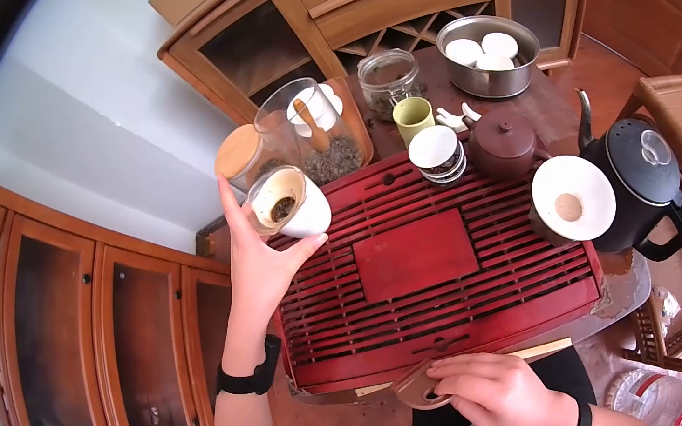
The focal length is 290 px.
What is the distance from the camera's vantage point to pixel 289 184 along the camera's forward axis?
33.5 centimetres

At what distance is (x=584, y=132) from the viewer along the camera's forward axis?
240 mm

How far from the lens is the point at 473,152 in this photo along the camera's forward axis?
0.310 meters

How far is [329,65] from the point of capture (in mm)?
873

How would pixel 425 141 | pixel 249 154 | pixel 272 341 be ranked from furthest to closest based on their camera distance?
pixel 249 154
pixel 272 341
pixel 425 141

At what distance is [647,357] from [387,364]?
0.885m

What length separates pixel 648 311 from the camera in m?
0.404

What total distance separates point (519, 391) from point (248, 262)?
28.0 cm

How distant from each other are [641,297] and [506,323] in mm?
231

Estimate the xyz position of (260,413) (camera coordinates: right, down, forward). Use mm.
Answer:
(-101, 215, 253)

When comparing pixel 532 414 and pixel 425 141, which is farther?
pixel 425 141

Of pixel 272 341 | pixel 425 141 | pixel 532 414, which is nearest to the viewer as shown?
pixel 532 414

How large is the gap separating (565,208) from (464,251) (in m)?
0.128

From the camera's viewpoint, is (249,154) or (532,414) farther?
(249,154)

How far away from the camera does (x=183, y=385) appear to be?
742mm

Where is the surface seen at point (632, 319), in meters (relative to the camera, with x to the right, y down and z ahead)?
(0.887, 0.296, 0.481)

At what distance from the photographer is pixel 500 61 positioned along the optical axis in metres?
0.361

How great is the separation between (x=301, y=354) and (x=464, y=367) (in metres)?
0.225

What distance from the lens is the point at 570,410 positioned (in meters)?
0.158

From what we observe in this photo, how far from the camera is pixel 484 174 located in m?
0.314

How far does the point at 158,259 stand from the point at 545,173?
1.102 metres

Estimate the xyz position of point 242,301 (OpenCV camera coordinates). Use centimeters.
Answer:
(-10.3, 8.6, 27.0)
